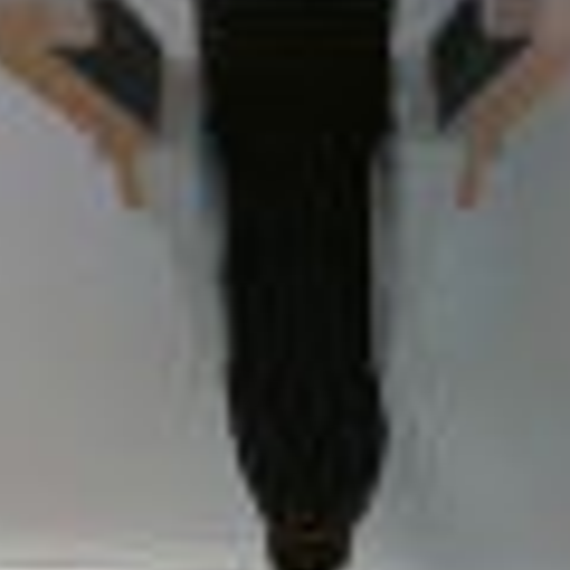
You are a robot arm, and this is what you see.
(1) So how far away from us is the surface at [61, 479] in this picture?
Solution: 14.1 in.
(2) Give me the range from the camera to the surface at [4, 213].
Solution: 12.1 in.
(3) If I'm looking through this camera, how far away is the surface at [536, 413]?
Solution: 13.2 in.
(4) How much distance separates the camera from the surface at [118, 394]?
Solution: 13.3 in.
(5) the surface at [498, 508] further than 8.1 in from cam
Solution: Yes.
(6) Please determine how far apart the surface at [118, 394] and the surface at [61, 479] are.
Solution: 1.7 in.
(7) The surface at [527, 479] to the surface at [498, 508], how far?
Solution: 0.6 in.
